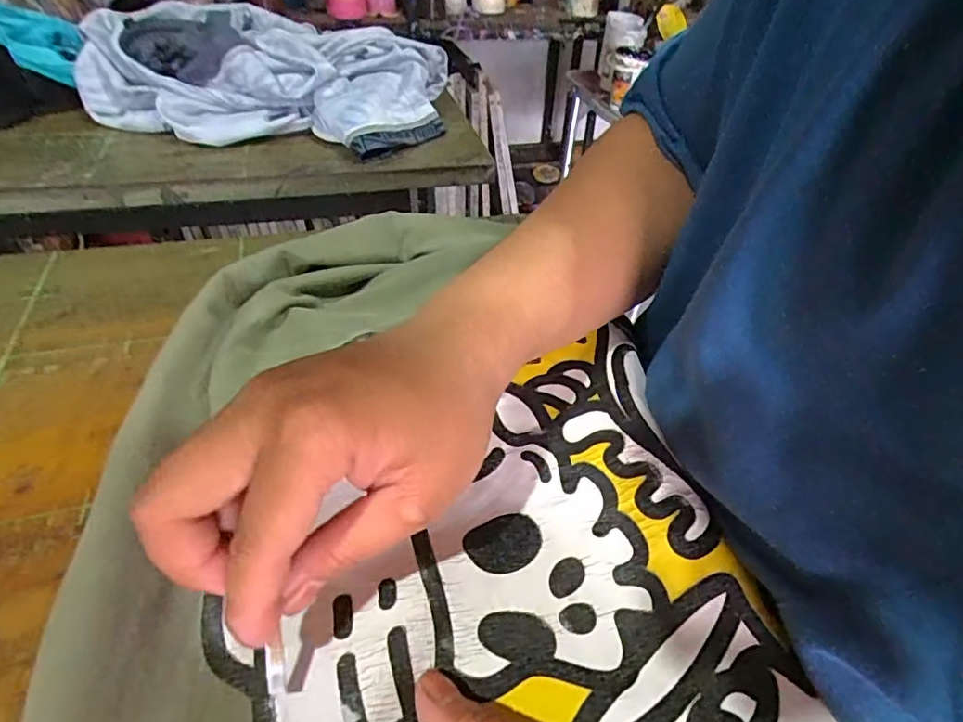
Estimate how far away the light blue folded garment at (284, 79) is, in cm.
50.7
